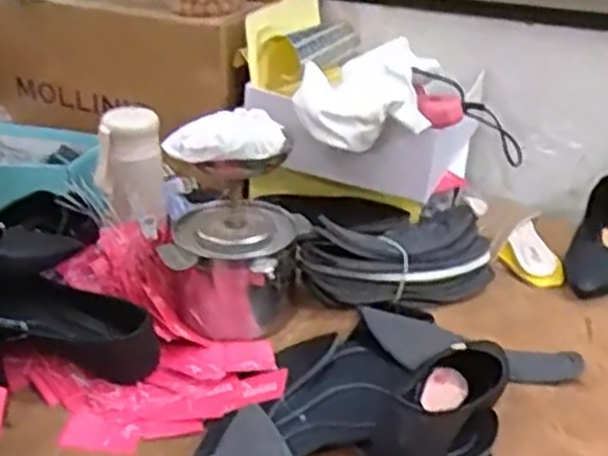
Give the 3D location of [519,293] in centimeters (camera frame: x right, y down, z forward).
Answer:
(27.2, 8.3, 101.8)

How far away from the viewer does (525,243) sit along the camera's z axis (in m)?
1.082

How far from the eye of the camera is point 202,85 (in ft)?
4.337

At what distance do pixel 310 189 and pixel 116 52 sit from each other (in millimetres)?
402

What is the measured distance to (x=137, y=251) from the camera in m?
0.971

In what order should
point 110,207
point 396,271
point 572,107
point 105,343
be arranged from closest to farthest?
point 105,343, point 396,271, point 110,207, point 572,107

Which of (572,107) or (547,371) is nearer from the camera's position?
(547,371)

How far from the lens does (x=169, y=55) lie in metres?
1.253

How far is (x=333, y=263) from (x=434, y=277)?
0.134 m

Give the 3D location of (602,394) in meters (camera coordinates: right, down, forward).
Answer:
(0.312, 0.175, 0.838)

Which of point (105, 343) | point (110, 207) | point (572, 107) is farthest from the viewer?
point (572, 107)

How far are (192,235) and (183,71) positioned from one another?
45.6 cm

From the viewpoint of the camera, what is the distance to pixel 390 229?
1051 millimetres

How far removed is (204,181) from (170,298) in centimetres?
28.5

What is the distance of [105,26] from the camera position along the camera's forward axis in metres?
1.209

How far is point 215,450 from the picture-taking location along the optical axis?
2.393 feet

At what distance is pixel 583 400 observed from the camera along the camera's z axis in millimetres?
833

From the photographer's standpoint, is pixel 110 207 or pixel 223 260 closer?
pixel 223 260

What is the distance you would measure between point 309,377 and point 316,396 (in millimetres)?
25

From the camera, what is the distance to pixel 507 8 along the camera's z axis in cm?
113.8

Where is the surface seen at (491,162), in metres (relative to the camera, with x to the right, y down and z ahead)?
(0.288, -0.100, 1.242)

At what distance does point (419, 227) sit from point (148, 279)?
0.351 meters

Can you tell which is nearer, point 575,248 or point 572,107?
point 575,248
